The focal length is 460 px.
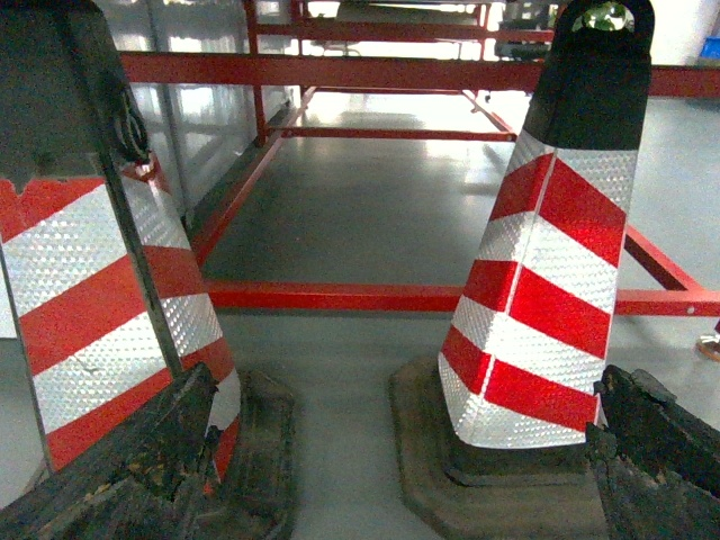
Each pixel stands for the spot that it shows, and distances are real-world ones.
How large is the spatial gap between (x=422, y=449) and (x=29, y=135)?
63.0 cm

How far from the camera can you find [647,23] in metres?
0.442

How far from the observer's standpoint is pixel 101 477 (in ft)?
0.217

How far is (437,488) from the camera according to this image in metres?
0.656

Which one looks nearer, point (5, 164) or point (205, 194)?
point (5, 164)

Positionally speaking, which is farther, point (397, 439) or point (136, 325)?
point (397, 439)

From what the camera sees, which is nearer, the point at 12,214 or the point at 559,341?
the point at 12,214

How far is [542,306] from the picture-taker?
21.46 inches

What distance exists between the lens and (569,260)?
0.522m

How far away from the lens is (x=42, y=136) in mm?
363

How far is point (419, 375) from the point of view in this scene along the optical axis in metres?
0.857

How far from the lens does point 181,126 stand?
1.248 m

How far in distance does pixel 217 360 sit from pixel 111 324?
18.5 cm

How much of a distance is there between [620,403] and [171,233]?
49.1 centimetres

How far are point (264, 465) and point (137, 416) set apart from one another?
0.621 m

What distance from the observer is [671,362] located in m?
0.952

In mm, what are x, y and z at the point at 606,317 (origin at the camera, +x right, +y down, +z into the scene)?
(290, 46, 556)

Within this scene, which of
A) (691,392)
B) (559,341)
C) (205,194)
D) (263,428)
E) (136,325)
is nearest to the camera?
(136,325)

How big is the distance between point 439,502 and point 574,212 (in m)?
0.431

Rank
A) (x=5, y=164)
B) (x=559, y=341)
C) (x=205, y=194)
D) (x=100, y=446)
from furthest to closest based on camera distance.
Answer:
(x=205, y=194)
(x=559, y=341)
(x=5, y=164)
(x=100, y=446)

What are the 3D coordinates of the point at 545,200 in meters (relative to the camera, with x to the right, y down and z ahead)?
(0.190, -0.087, 0.494)

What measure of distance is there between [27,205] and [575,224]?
0.532 meters

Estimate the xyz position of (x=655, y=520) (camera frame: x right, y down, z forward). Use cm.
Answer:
(4.9, 4.2, 7.8)
